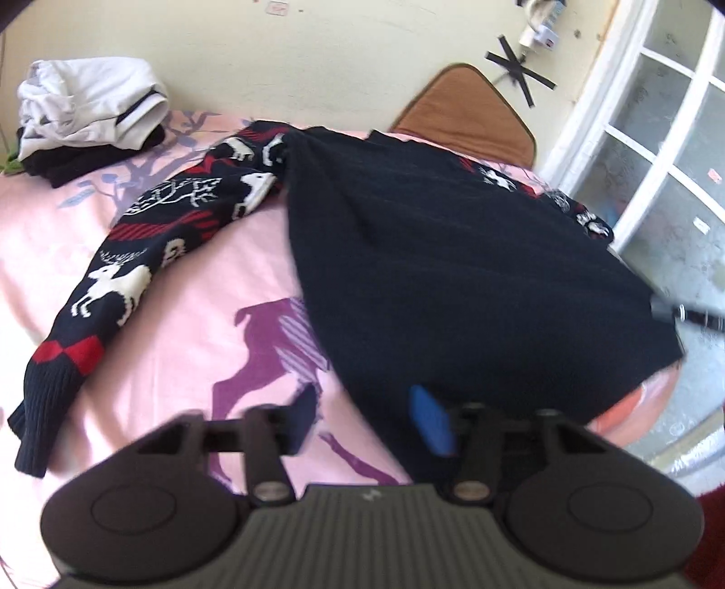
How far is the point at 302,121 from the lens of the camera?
52.1 cm

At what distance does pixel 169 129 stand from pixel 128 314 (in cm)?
39.6

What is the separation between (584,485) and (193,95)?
0.624m

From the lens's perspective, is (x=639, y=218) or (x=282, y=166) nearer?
(x=282, y=166)

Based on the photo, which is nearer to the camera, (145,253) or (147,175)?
(145,253)

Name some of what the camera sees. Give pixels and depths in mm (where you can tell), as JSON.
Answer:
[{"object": "brown headboard", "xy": [467, 109], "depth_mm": 578}, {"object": "white glazed door", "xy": [671, 136]}, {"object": "pink bed", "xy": [181, 326], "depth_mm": 176}, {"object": "dark navy sweater", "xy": [453, 272]}]

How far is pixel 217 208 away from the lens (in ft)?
0.779

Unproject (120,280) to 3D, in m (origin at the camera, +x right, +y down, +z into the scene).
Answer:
(-0.150, -0.019, 0.161)

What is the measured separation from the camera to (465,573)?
0.038 m

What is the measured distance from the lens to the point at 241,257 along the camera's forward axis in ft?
0.753

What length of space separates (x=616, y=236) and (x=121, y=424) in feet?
2.897

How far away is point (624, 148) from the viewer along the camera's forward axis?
1.917 ft

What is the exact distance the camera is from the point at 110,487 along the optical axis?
4.8 centimetres

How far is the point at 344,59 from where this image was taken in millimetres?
453

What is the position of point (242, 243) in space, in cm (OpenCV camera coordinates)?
(-9.8, -5.2, 24.0)

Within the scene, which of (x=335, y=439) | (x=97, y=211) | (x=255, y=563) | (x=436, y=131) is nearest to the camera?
(x=255, y=563)

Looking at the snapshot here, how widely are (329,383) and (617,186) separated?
0.848 meters

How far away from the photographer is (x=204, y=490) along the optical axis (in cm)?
5.5
